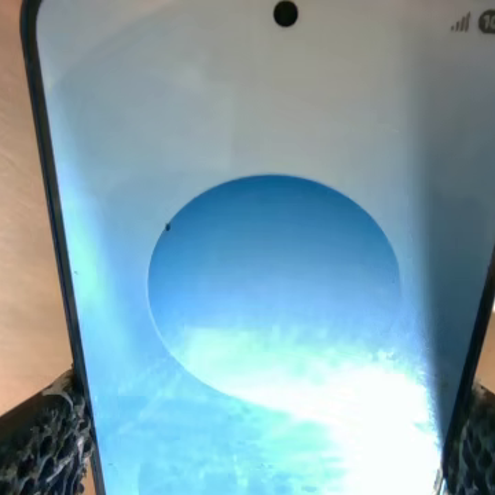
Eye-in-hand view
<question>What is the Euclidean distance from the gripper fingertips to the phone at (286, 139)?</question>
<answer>5.7 cm</answer>
